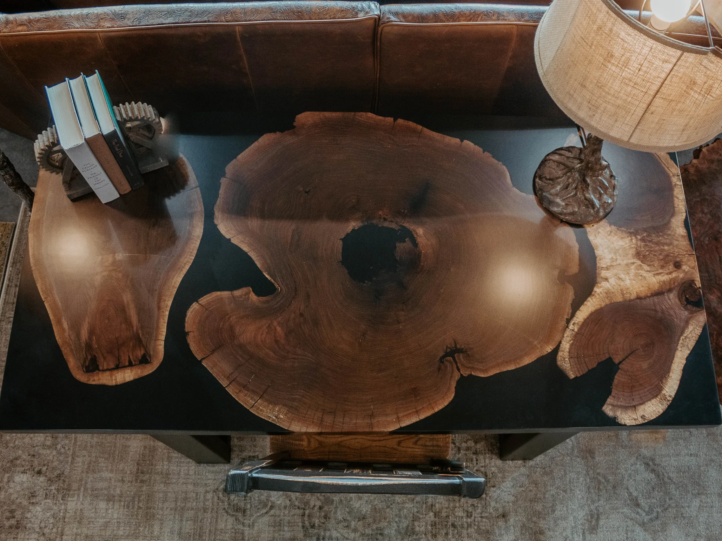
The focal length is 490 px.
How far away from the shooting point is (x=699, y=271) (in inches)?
50.6

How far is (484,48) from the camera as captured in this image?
4.29ft

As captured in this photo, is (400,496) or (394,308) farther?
(400,496)

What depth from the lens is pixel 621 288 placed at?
1131mm

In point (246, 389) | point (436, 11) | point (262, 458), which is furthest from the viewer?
point (262, 458)

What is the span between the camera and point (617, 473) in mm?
1699

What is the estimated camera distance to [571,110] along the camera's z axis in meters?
0.84

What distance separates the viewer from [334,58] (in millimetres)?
1343

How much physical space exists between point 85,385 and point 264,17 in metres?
0.97

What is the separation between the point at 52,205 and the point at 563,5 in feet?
3.84

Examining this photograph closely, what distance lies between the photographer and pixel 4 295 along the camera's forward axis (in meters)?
1.82

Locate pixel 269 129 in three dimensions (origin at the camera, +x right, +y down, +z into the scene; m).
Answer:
(-0.24, -0.37, 1.27)

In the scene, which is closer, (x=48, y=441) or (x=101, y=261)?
(x=101, y=261)

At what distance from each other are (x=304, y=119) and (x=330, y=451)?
861 mm

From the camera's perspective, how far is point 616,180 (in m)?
1.22

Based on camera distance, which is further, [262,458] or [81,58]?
[262,458]

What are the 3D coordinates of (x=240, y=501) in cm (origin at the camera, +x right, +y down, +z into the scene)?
(-40, 77, 164)

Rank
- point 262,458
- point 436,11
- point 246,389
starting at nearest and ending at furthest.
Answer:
point 246,389
point 436,11
point 262,458

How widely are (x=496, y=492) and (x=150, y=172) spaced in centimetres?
147

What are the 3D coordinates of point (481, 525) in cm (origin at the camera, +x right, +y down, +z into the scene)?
(40, 85, 165)

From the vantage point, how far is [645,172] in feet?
4.09

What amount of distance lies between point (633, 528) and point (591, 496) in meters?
0.16

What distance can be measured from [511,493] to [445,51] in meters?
1.42
